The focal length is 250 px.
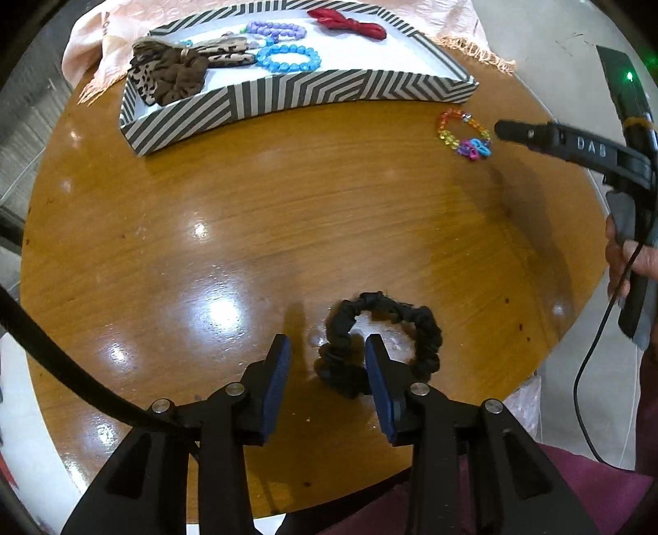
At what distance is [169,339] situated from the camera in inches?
4.65

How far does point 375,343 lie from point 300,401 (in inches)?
2.14

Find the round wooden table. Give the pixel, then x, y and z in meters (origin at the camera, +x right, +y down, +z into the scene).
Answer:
[287,214], at (-0.025, -0.036, 0.145)

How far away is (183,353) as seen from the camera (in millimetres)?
118

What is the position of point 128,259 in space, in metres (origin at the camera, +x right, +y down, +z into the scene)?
(-0.127, -0.010, 0.122)

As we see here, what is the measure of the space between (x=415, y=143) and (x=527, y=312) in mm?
168

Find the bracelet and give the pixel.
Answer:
(446,131)

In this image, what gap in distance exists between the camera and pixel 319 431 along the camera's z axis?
0.396ft

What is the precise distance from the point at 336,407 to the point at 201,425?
8.1 centimetres

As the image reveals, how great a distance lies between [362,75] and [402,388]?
202mm

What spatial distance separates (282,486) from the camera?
10.9 centimetres

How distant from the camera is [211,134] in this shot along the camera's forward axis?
0.149 metres

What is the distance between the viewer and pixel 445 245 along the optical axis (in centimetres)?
15.8

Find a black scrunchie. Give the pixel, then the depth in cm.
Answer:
(427,328), 12.6 cm

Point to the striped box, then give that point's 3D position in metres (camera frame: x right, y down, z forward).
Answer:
[287, 90], at (-0.029, -0.130, 0.141)

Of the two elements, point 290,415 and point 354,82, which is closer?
point 290,415

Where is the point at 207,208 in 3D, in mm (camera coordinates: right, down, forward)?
(-74, -41, 138)

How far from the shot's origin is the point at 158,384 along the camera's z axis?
4.37 inches

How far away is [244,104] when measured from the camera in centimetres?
13.8

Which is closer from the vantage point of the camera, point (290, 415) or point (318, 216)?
point (290, 415)

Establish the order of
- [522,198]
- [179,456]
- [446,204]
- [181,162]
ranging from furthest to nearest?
[522,198] → [446,204] → [181,162] → [179,456]
